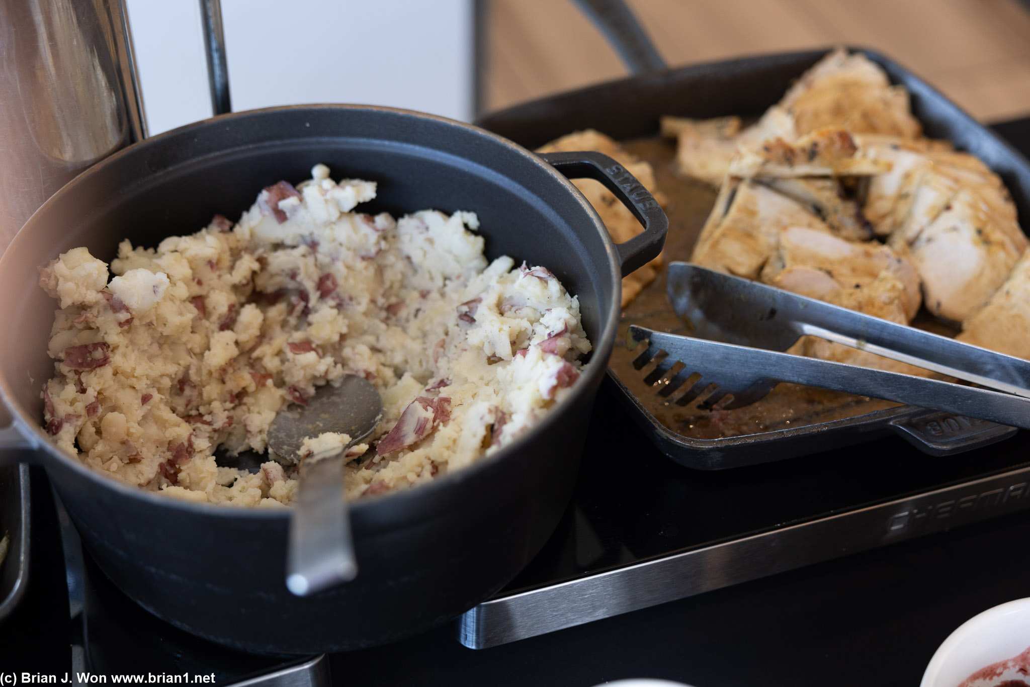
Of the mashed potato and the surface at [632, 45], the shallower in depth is the mashed potato.
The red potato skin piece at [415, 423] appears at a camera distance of 47.4cm.
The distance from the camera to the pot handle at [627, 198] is 49.9cm.
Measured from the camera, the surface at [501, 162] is 51.5cm away.
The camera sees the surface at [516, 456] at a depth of 39.6cm.
